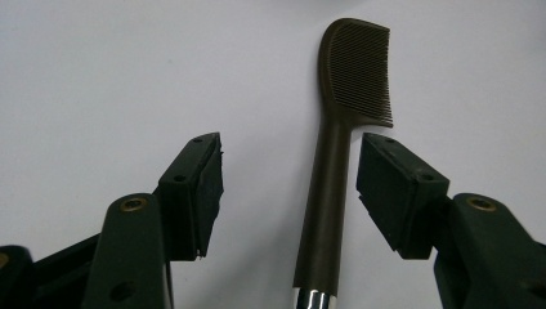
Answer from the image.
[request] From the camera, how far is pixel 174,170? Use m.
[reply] 0.079 metres
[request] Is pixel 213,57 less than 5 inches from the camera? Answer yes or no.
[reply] No
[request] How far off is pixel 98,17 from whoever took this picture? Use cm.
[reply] 21.0 centimetres
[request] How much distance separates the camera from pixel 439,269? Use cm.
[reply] 7.1 centimetres
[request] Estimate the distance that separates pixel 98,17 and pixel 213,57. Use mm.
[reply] 96 millimetres
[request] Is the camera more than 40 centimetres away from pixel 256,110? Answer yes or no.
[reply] No
